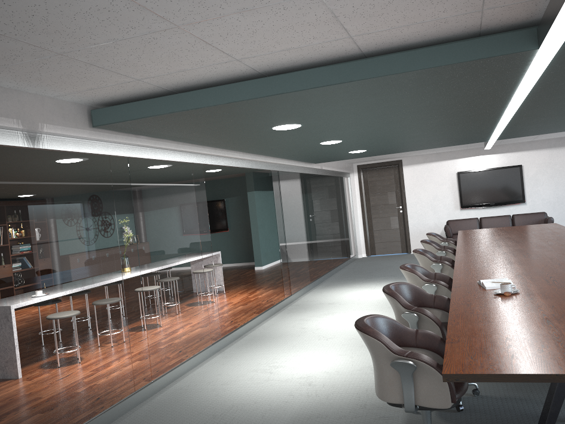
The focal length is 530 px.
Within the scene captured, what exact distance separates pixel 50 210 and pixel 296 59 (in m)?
1.80

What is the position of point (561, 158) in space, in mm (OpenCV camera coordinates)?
(5789, -1116, 10915)

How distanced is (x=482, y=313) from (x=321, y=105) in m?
1.76

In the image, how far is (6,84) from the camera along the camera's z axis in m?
2.94

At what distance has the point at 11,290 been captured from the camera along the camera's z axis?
9.90ft

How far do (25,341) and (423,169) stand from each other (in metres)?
10.1

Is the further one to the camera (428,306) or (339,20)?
(428,306)

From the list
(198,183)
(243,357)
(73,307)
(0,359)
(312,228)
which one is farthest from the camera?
(312,228)

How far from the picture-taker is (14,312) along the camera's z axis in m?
3.02

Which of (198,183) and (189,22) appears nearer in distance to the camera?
(189,22)

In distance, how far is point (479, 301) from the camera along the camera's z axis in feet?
9.88

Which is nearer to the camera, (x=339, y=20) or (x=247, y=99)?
(x=339, y=20)

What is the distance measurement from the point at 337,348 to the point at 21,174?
307 centimetres

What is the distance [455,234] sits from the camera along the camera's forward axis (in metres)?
10.9

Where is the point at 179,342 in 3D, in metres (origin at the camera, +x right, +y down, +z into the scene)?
(-0.90, 1.14, 4.63)

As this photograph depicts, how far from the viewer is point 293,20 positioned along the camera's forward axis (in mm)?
2389

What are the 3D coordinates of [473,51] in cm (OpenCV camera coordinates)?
(102, -86, 282)

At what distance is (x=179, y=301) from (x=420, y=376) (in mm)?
2781

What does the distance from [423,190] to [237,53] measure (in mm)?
9663

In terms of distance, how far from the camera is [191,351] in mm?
4813

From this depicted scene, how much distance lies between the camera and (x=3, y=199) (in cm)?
302

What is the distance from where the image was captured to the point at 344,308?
672cm

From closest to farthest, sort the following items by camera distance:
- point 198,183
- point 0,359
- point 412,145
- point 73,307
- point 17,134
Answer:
point 0,359, point 17,134, point 73,307, point 198,183, point 412,145
